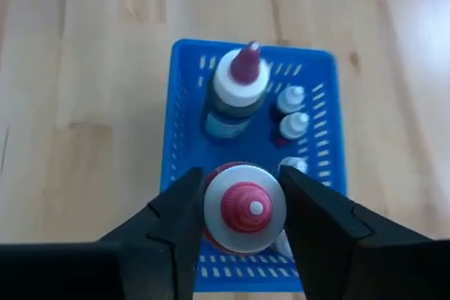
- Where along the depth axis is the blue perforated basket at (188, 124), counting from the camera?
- about 23.9 cm
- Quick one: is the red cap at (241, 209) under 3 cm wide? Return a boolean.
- true
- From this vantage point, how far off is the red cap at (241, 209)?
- about 8.9 cm
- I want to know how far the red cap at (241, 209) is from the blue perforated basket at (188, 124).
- about 15.6 cm
